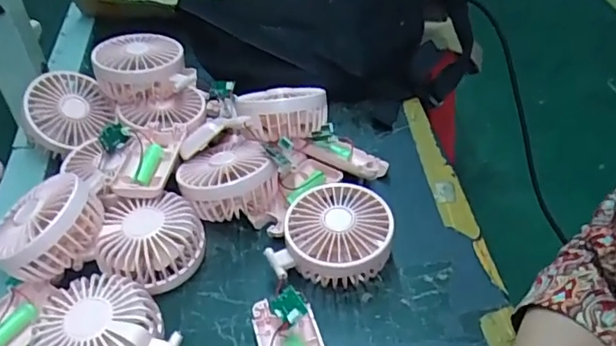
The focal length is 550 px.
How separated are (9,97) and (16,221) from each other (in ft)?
0.682

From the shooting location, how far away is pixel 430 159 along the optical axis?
1.799 ft

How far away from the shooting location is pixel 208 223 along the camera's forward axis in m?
0.488

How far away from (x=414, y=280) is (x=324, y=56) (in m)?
0.275

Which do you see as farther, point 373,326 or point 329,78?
point 329,78

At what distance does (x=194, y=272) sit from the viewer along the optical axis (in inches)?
18.15

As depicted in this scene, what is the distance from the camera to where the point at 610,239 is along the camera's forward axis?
1.146ft

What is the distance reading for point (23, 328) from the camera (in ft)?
1.387

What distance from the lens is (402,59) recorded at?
1.989 feet

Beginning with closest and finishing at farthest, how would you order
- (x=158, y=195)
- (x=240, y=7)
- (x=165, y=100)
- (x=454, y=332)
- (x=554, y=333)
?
(x=554, y=333) → (x=454, y=332) → (x=158, y=195) → (x=165, y=100) → (x=240, y=7)

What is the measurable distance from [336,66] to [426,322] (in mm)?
274

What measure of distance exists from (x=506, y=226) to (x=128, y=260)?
1.118 meters

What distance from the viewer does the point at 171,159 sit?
1.651ft

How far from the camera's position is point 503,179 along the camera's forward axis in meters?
1.600

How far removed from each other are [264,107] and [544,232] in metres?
1.040

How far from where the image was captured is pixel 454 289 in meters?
0.444

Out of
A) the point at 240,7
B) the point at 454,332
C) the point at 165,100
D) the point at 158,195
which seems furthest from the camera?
the point at 240,7

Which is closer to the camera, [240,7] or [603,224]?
[603,224]

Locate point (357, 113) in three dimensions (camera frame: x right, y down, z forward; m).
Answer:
(0.055, -0.066, 0.614)

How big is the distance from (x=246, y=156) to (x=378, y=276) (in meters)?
0.157

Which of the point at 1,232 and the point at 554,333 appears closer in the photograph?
the point at 554,333

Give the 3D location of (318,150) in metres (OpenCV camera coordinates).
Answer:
(0.010, -0.022, 0.535)

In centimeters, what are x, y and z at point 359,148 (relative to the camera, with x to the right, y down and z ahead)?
(5.2, -2.5, 55.9)
